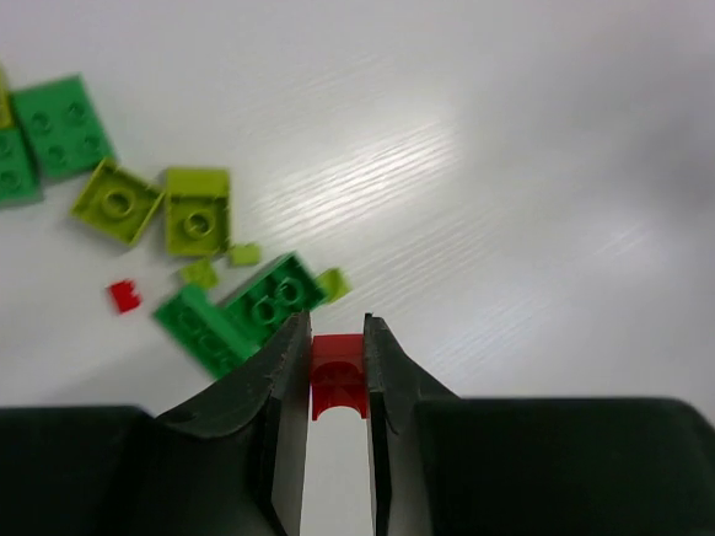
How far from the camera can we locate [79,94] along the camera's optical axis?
229 mm

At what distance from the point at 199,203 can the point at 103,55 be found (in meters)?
0.092

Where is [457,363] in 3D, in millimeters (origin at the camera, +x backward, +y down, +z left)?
(-317, 63, -66)

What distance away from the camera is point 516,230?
33.3 centimetres

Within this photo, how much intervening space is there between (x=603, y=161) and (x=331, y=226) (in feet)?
0.723

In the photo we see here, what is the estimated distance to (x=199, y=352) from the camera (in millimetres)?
256

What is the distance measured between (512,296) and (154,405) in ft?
0.770

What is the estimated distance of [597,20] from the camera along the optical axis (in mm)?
358

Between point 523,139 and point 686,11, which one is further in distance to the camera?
point 686,11

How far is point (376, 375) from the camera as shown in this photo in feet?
0.312

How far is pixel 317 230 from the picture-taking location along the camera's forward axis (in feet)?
0.938

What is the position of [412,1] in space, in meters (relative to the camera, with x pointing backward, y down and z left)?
(-0.307, -0.171, -0.035)

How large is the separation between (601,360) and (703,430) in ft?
1.202

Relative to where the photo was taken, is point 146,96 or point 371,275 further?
point 371,275

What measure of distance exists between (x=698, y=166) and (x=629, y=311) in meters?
0.140

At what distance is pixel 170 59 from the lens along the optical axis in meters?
0.259

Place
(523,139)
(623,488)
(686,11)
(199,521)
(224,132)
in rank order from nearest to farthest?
1. (623,488)
2. (199,521)
3. (224,132)
4. (523,139)
5. (686,11)

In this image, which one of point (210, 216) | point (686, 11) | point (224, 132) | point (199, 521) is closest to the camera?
point (199, 521)

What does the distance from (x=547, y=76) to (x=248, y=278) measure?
0.254m

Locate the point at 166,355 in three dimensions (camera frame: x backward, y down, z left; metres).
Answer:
(-0.258, 0.047, 0.103)

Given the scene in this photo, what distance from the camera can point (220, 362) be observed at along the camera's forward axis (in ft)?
0.835

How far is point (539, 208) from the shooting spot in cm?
34.0

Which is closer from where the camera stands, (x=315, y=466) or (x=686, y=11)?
(x=315, y=466)
